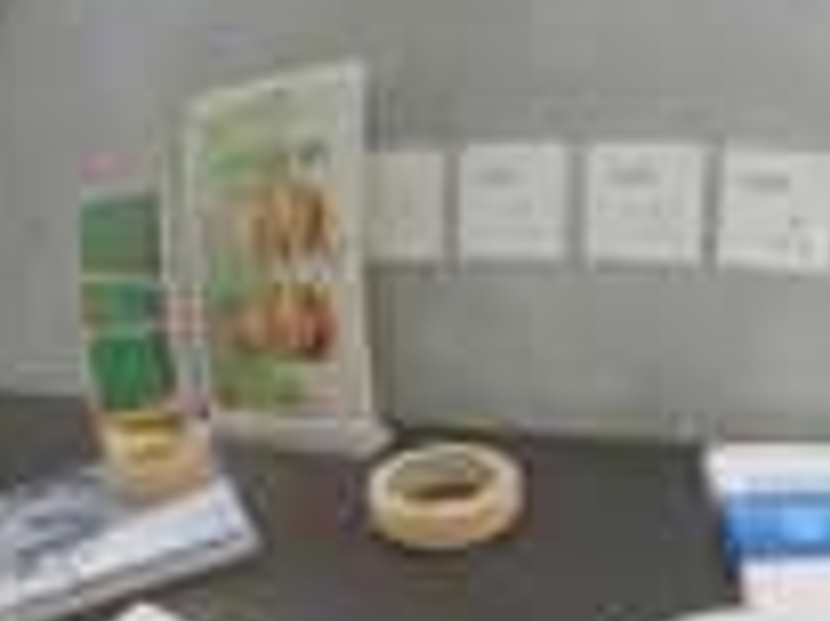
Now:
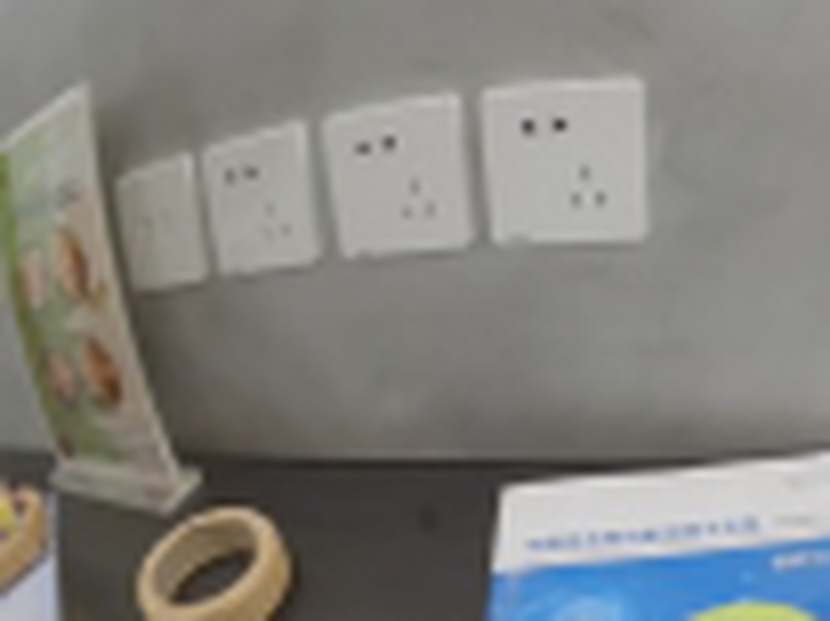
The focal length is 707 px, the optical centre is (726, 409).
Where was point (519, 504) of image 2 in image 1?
[724, 456]
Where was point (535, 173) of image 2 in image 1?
[757, 216]
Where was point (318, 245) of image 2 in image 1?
[562, 246]
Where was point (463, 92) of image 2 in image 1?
[706, 147]
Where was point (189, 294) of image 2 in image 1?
[416, 270]
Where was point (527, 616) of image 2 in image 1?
[761, 517]
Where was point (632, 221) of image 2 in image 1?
[822, 260]
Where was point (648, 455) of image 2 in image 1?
[805, 443]
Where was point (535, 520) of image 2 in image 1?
[742, 465]
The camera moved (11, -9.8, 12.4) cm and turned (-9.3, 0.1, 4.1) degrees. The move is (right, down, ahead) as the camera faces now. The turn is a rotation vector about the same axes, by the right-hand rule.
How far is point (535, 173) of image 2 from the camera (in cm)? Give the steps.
Match in image 1: (757, 216)
Lens distortion: too large to triangulate
Estimated depth ≈ 35.2 cm
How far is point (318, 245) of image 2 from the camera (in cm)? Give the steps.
Match in image 1: (562, 246)
Lens distortion: too large to triangulate
Estimated depth ≈ 36.7 cm
